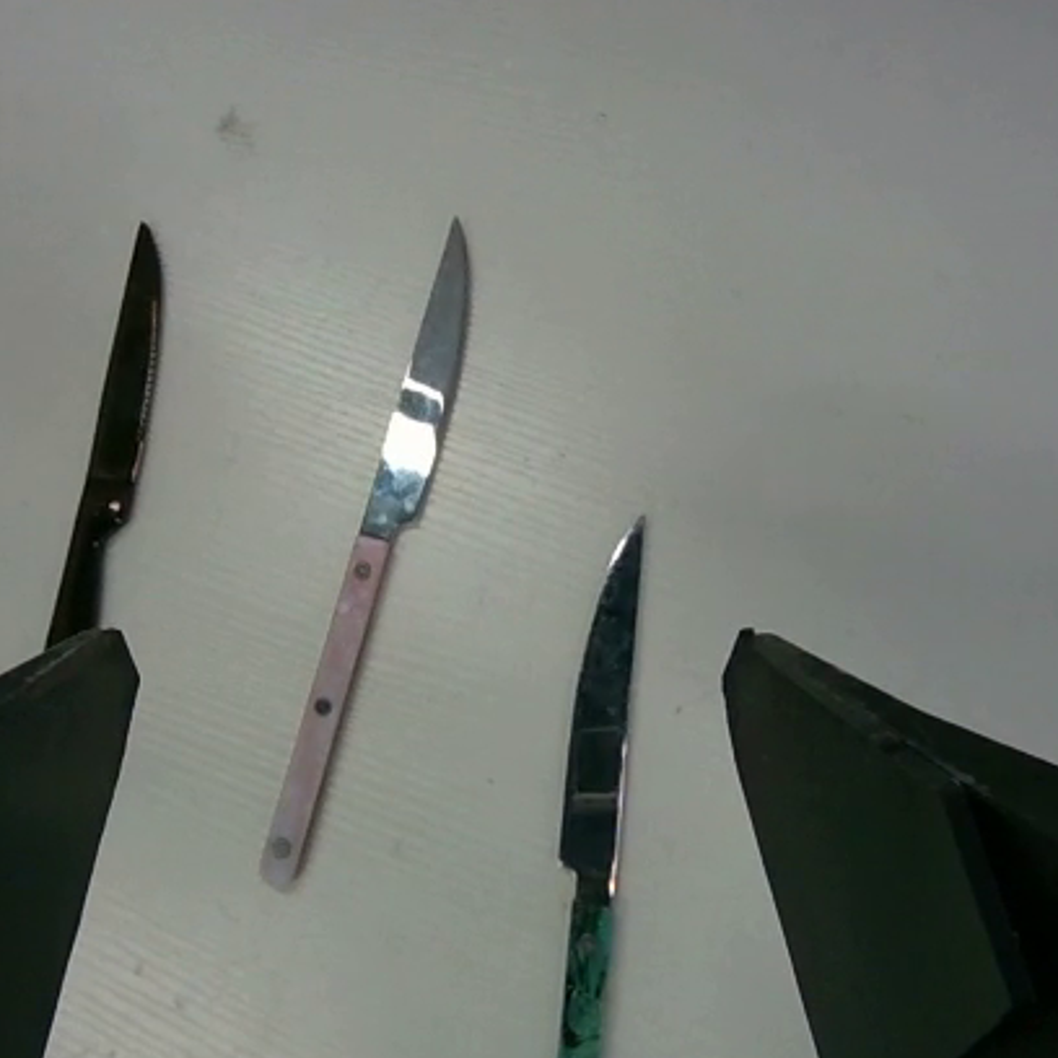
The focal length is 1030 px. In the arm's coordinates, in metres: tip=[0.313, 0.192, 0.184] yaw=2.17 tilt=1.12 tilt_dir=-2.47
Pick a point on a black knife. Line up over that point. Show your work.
Black knife: pixel (112, 452)
Where the gripper would land: (520, 722)
Error right in the picture ≈ -0.143 m
Error up in the picture ≈ 0.096 m
Picture right, in the arm's axes = (cos(yaw), sin(yaw)) = (cos(2.17), sin(2.17)) = (-0.564, 0.826)
Picture up, in the arm's axes = (-sin(yaw), cos(yaw)) = (-0.826, -0.564)
Move = error right * picture right + error up * picture up = -0.143 * (-0.564, 0.826) + 0.096 * (-0.826, -0.564) = (0.001, -0.172) m
New position = tip + move = (0.313, 0.192) + (0.001, -0.172) = (0.314, 0.020) m
Length of the move = sqrt(0.001^2 + (-0.172)^2) = 0.172 m
Lined up before the move (within 0.02 m)? 0.172 >= 0.02, so no
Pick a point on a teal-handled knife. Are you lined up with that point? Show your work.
Teal-handled knife: pixel (597, 776)
Where the gripper would land: (520, 722)
Error right in the picture ≈ 0.023 m
Error up in the picture ≈ -0.017 m
Picture right, in the arm's axes = (cos(yaw), sin(yaw)) = (cos(2.17), sin(2.17)) = (-0.564, 0.826)
Picture up, in the arm's axes = (-sin(yaw), cos(yaw)) = (-0.826, -0.564)
Move = error right * picture right + error up * picture up = 0.023 * (-0.564, 0.826) + (-0.017) * (-0.826, -0.564) = (0.001, 0.029) m
New position = tip + move = (0.313, 0.192) + (0.001, 0.029) = (0.314, 0.221) m
Length of the move = sqrt(0.001^2 + 0.029^2) = 0.029 m
Lined up (within 0.02 m)? 0.029 >= 0.02, so no
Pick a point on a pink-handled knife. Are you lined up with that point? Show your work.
Pink-handled knife: pixel (379, 543)
Where the gripper would land: (520, 722)
Error right in the picture ≈ -0.043 m
Error up in the picture ≈ 0.059 m
Picture right, in the arm's axes = (cos(yaw), sin(yaw)) = (cos(2.17), sin(2.17)) = (-0.564, 0.826)
Picture up, in the arm's axes = (-sin(yaw), cos(yaw)) = (-0.826, -0.564)
Move = error right * picture right + error up * picture up = -0.043 * (-0.564, 0.826) + 0.059 * (-0.826, -0.564) = (-0.024, -0.069) m
New position = tip + move = (0.313, 0.192) + (-0.024, -0.069) = (0.289, 0.123) m
Length of the move = sqrt((-0.024)^2 + (-0.069)^2) = 0.073 m
Lined up (within 0.02 m)? 0.073 >= 0.02, so no
